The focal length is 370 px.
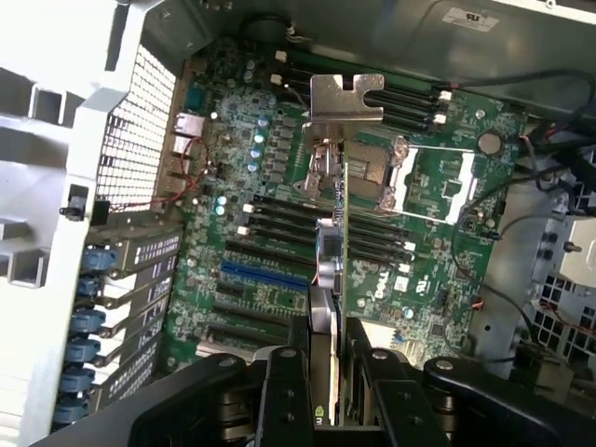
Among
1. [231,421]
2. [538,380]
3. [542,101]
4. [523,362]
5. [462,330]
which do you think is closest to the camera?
[231,421]

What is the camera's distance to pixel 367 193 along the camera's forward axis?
1.094 feet

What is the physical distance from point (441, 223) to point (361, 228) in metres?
0.074

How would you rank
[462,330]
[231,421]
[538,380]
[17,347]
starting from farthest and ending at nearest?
1. [17,347]
2. [462,330]
3. [538,380]
4. [231,421]

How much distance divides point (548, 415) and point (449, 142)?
29.0 centimetres

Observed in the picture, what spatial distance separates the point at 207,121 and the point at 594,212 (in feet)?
1.091

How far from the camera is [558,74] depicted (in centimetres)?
26.0

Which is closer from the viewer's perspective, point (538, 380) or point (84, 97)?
point (538, 380)

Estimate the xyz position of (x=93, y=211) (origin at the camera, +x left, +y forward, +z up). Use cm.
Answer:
(11.0, 19.6, 0.9)

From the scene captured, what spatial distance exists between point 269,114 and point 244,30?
0.071 meters

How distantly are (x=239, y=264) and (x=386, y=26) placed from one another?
228 millimetres

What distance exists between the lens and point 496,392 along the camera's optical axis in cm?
8.9

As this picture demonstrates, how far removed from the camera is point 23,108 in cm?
35.2

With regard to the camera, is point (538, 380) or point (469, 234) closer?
point (538, 380)

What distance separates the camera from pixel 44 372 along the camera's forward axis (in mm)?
197

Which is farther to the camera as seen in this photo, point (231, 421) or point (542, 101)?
point (542, 101)

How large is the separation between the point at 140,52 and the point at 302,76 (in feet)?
0.475

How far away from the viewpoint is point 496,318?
35.5cm

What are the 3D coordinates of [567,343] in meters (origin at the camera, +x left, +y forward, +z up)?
(-0.223, 0.300, -0.096)

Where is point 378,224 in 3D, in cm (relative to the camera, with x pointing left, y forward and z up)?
(-7.4, 33.4, 0.3)

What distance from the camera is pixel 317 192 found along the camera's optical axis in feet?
1.100

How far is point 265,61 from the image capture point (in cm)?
32.9

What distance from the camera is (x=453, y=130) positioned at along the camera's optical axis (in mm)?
330
